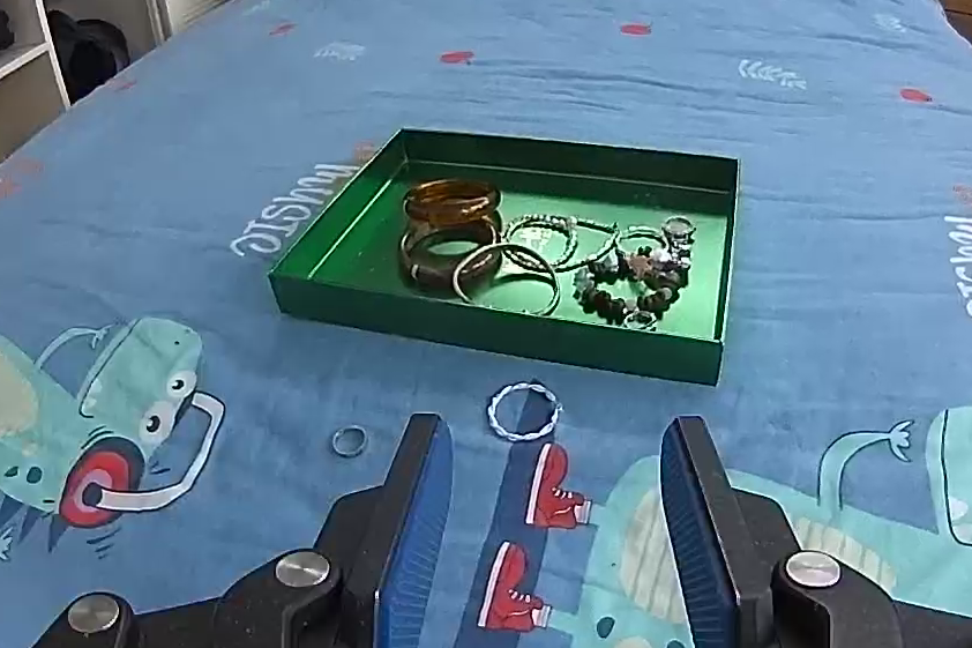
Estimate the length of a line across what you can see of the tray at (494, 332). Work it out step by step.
Physical size ≈ 31.2 cm
Edges: (306, 229), (731, 272)
Apparent size = √((731 - 306)² + (272 - 229)²) = 427 px
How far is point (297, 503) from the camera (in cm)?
35.5
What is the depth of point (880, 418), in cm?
37.2
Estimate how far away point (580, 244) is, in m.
0.527
